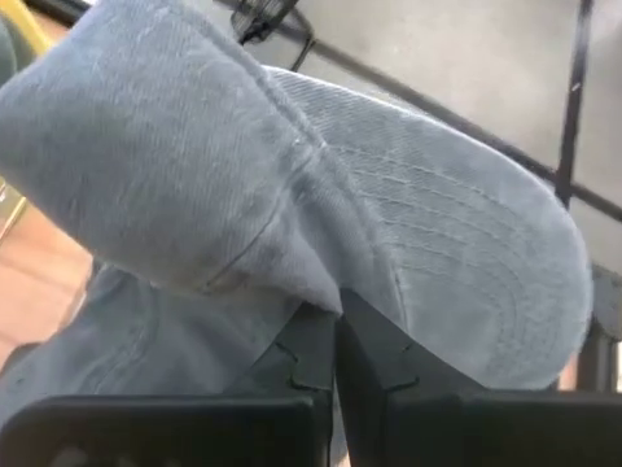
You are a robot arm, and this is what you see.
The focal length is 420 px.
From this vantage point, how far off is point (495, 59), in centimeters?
190.5cm, roughly.

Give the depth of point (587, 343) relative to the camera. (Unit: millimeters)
Roughly 364mm from the viewpoint.

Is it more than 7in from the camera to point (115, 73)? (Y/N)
N

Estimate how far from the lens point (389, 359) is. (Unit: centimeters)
Close to 6.9cm.

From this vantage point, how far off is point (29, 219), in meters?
Roughly 0.279m from the viewpoint.

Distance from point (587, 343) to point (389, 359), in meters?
Best guess: 0.377m.

